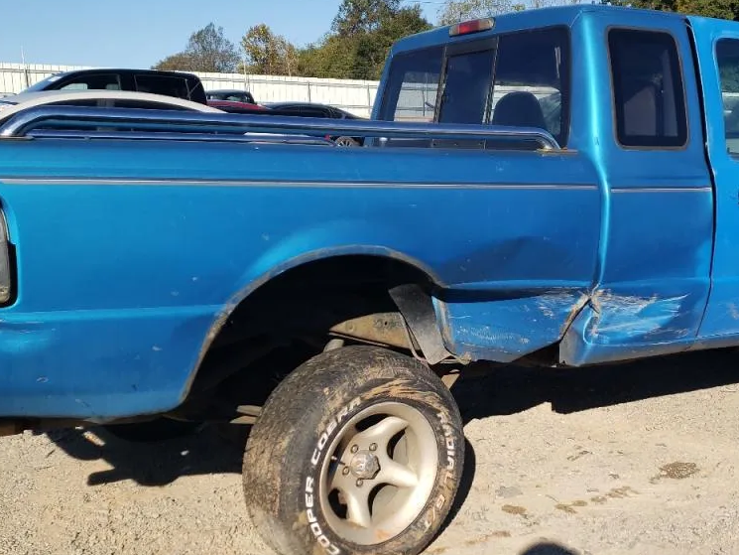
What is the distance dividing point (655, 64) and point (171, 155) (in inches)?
89.1

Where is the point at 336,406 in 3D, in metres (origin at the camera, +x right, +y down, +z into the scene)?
(-0.11, 0.44, 3.12)

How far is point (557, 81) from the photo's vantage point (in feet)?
12.8

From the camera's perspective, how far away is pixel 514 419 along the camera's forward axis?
5003 millimetres

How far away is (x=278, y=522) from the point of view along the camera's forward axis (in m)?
3.06

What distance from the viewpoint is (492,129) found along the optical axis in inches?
141

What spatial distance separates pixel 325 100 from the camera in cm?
3544

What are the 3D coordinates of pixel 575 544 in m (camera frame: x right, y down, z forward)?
(0.81, 1.05, 3.53)

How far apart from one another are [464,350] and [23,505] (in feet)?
6.58

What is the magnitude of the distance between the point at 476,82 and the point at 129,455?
97.3 inches

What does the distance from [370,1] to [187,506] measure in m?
65.7

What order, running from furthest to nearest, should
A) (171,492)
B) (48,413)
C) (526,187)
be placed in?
(171,492) > (526,187) > (48,413)

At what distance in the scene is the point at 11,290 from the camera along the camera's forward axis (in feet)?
8.74

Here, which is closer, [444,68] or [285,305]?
[285,305]

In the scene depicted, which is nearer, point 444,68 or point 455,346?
point 455,346

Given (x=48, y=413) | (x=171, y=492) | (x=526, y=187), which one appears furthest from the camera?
(x=171, y=492)

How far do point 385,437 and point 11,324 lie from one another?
1324 mm

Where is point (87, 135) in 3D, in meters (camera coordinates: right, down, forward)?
(-0.89, -0.45, 3.01)

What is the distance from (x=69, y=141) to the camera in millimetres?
2773

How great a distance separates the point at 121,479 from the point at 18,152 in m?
2.06

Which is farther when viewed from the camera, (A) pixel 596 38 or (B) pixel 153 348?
(A) pixel 596 38

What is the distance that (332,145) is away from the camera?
131 inches

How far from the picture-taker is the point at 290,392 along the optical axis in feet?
10.5
